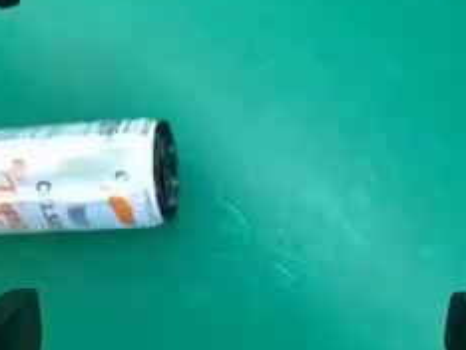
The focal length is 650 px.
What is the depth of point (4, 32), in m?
0.405
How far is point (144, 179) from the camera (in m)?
0.300
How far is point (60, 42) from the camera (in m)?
0.396
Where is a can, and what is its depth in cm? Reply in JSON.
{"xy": [30, 174], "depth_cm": 31.3}
